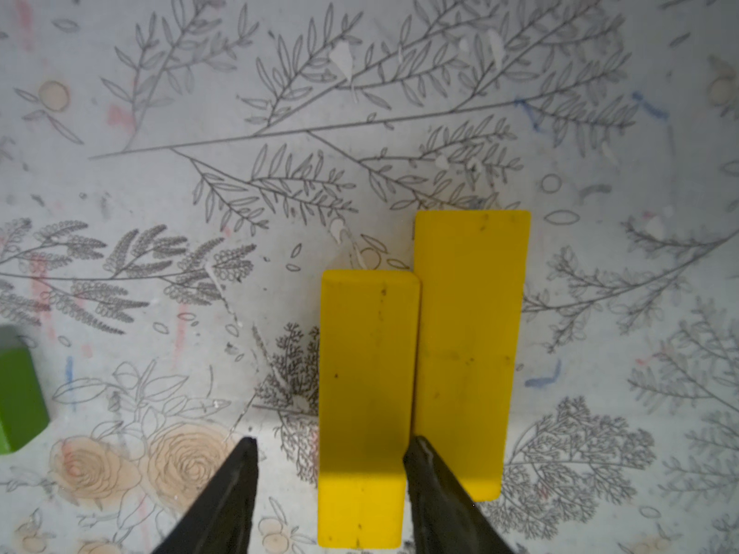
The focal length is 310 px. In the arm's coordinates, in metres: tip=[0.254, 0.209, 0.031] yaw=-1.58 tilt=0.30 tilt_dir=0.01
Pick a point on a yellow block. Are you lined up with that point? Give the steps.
Yellow block: at (365, 359)
Where the gripper would land: (334, 440)
Gap right in the picture ≈ 0.009 m
Gap up in the picture ≈ 0.027 m
Picture right, in the arm's axes = (cos(yaw), sin(yaw)) = (cos(-1.58), sin(-1.58)) = (-0.009, -1.000)
Picture up, in the arm's axes = (-sin(yaw), cos(yaw)) = (1.000, -0.009)
Move = gap right × picture right + gap up × picture up = 0.009 × (-0.009, -1.000) + 0.027 × (1.000, -0.009) = (0.027, -0.009) m
Target = tip + move = (0.254, 0.209) + (0.027, -0.009) = (0.281, 0.200) m
Length of the move = √(0.027² + (-0.009)²) = 0.028 m
Lined up (within 0.02 m)? 0.028 ≥ 0.02, so no
